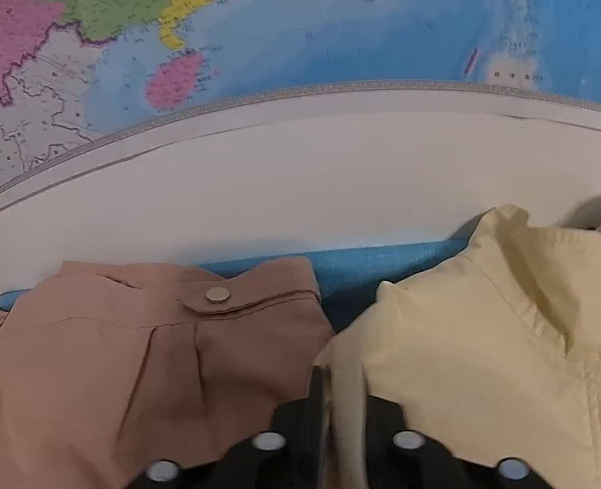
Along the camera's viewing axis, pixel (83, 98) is 205 millimetres out.
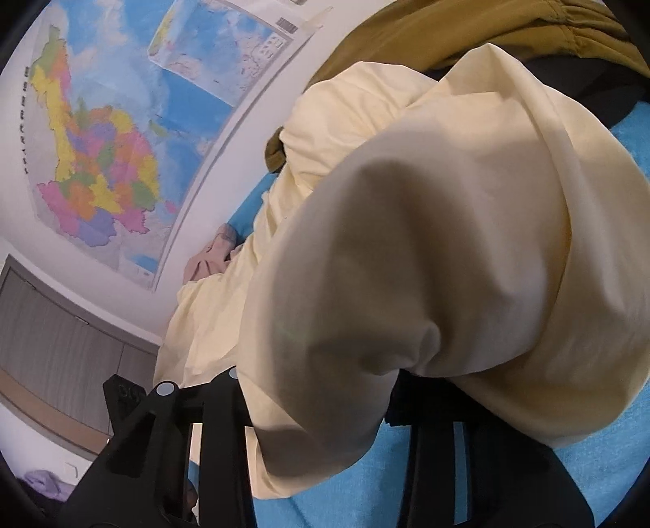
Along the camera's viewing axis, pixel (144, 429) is 50 millimetres out.
